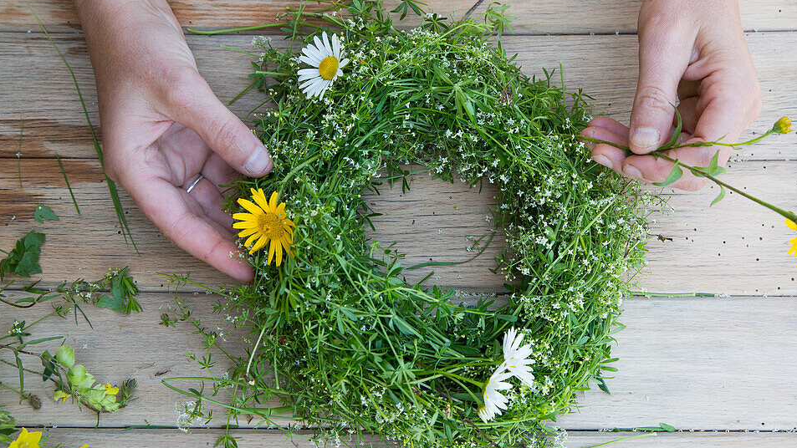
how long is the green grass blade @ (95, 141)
6.5 in.

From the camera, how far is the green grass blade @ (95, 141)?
16.6 in.

